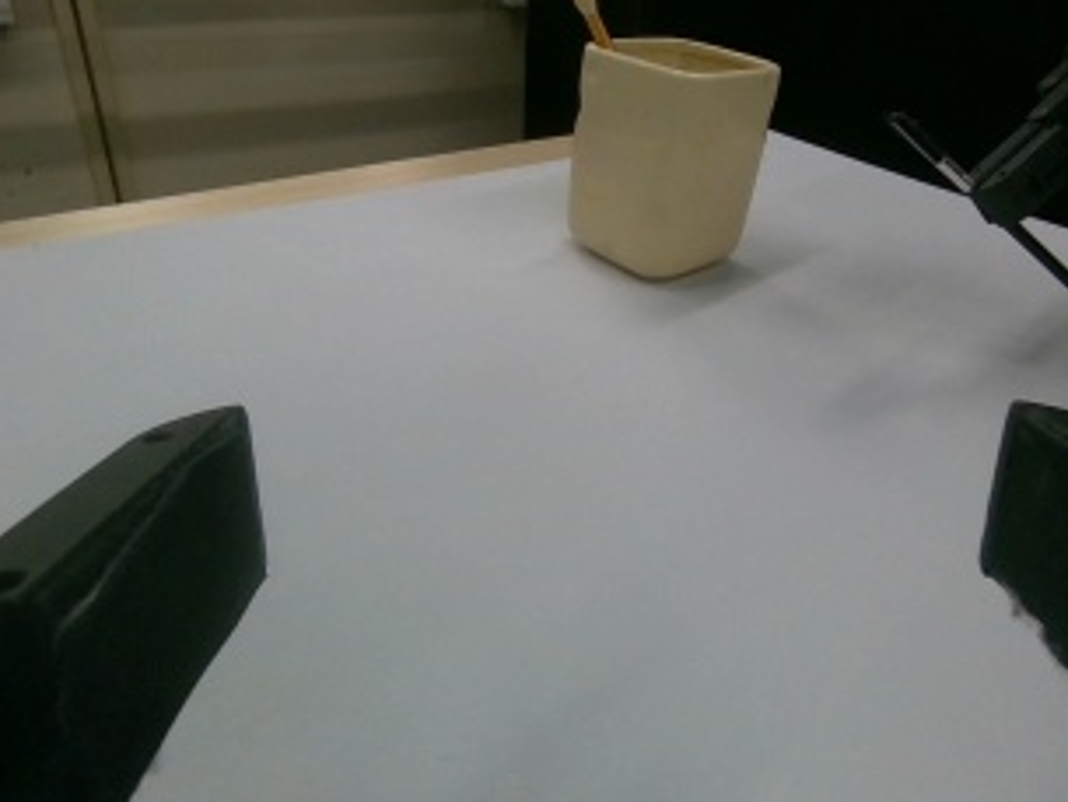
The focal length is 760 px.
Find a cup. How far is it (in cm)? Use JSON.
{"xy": [677, 92], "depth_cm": 35.6}
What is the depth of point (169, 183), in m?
1.470
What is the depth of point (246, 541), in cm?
8.0
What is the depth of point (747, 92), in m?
0.374
